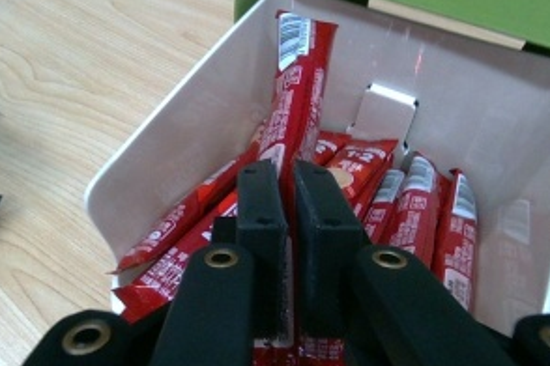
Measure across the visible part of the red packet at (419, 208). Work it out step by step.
Actual size ≈ 1.6 cm
Endpoints: (399, 201), (437, 215)
Size in the image = √((437 - 399)² + (215 - 201)²) = 40 px
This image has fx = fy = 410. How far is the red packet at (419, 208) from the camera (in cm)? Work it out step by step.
Distance = focal length · actual size / size in the image = 410 · 1.6 / 40 = 16.4 cm
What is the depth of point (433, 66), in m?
0.173
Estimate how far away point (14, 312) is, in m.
0.228
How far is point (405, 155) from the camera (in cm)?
21.4
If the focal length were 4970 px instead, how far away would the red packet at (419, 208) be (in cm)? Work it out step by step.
Distance = focal length · actual size / size in the image = 4970 · 1.6 / 40 = 198.8 cm
